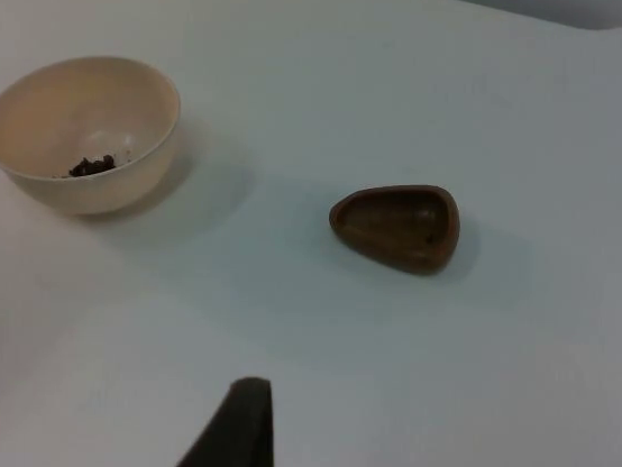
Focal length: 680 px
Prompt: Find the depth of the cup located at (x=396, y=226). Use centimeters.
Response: 51.6

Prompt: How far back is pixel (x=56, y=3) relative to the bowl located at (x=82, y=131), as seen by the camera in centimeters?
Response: 16.4

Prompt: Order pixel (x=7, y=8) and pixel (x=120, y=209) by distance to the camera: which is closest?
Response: pixel (x=120, y=209)

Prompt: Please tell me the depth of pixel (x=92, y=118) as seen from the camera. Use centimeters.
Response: 57.7

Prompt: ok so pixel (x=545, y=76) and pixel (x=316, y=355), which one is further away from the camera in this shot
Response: pixel (x=545, y=76)

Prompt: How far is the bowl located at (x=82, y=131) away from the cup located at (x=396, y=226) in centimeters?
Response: 27.6

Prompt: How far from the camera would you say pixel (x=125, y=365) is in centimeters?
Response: 44.3

